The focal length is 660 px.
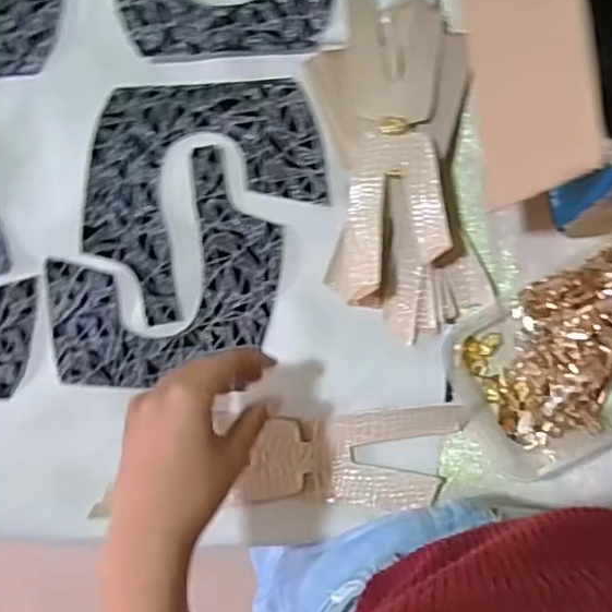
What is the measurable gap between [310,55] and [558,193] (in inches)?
8.43

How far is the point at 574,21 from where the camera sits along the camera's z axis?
0.996 feet

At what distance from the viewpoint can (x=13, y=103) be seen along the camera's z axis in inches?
21.45

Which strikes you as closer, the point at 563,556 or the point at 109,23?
the point at 563,556

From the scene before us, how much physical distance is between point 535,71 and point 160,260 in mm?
315

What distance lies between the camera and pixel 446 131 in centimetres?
47.7

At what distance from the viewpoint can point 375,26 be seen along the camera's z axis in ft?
1.594

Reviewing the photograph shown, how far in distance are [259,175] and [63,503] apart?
0.991 feet

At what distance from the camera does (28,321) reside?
563mm

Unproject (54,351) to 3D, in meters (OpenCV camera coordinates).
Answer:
(-0.194, 0.035, 0.553)

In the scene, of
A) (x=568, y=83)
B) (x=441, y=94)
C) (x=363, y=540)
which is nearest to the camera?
(x=568, y=83)

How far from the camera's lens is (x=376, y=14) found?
48.8cm

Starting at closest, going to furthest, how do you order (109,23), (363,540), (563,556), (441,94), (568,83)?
(563,556) → (568,83) → (363,540) → (441,94) → (109,23)

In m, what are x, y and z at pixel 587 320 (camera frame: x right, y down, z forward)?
(0.192, 0.010, 0.432)

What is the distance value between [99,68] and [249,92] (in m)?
0.119

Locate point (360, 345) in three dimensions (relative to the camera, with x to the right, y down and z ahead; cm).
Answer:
(4.4, 2.9, 50.4)

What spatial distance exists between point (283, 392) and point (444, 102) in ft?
0.815

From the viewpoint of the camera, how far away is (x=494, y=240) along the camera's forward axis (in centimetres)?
49.1

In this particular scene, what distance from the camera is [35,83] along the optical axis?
544 millimetres

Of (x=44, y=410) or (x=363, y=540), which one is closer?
(x=363, y=540)

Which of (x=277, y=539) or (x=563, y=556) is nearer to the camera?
(x=563, y=556)

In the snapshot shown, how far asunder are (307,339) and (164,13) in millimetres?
278

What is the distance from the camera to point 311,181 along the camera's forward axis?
1.642ft
